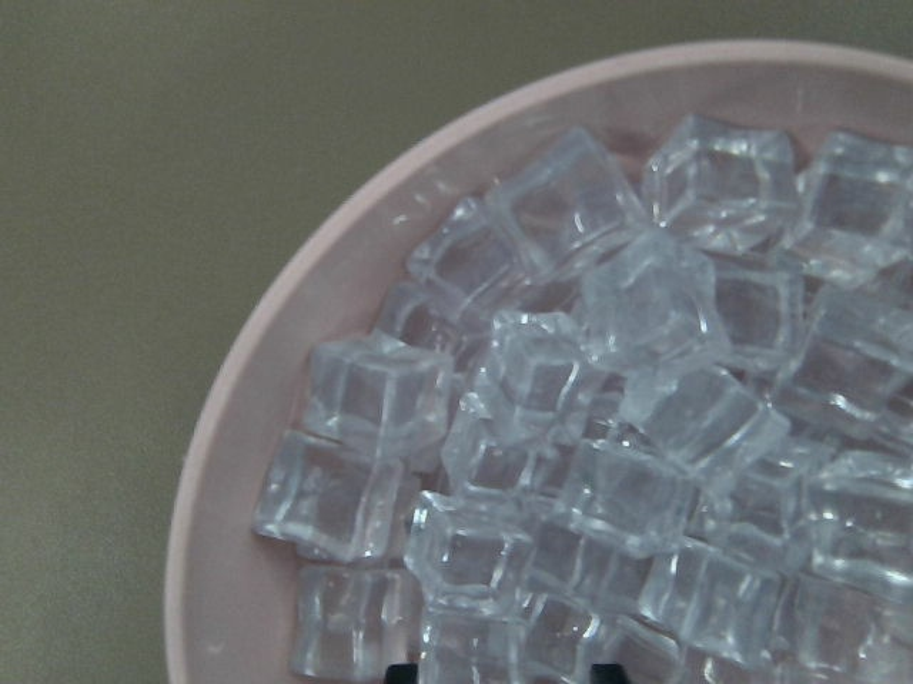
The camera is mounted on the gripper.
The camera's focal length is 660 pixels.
Q: For my lab report, what is the width of the ice @ (718,185)? Answer in a sentence.
A: I'd put it at 3.2 cm.
